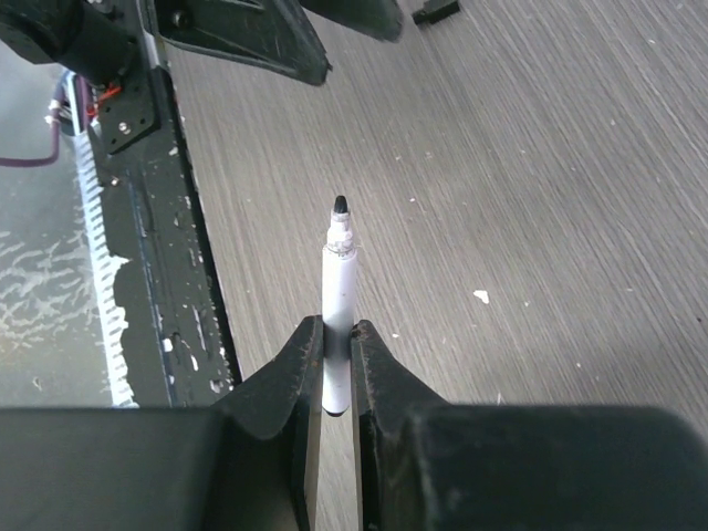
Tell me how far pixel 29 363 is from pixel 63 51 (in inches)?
11.88

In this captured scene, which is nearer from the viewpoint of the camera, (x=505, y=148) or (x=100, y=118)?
(x=505, y=148)

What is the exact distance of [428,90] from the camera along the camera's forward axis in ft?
1.14

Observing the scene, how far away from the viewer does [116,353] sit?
1.386ft

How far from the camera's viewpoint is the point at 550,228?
0.30 meters

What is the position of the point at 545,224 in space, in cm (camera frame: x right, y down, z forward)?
(11.9, -2.6, 29.8)

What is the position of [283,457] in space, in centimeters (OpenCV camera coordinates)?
(-1.0, 2.7, 6.7)

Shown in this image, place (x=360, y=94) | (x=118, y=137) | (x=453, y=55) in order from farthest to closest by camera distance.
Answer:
(x=118, y=137) → (x=360, y=94) → (x=453, y=55)

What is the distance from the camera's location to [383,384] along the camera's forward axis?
0.300 ft

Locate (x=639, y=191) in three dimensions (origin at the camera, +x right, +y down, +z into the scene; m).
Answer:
(0.166, -0.043, 0.279)

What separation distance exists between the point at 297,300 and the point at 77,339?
0.787 ft

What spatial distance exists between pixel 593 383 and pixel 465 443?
276mm

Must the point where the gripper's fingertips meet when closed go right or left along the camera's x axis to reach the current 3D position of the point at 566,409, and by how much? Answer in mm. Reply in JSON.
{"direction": "right", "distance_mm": 21}

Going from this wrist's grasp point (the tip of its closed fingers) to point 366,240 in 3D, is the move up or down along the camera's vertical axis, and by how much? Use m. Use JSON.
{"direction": "up", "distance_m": 0.038}

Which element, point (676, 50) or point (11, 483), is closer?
point (11, 483)

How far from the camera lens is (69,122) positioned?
51.5 centimetres

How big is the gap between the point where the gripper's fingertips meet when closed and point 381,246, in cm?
19.5

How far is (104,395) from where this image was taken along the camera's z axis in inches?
16.51

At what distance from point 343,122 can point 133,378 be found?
0.921 feet

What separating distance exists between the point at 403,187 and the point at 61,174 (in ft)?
1.27

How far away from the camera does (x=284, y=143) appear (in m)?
0.39

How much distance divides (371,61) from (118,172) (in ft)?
0.88

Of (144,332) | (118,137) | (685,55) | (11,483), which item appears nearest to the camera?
(11,483)

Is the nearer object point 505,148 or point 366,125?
point 505,148

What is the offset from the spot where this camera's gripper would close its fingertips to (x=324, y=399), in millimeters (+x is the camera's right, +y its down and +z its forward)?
(-4, 24, 6)

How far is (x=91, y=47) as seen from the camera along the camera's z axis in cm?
44.3

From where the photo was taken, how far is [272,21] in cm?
18.7
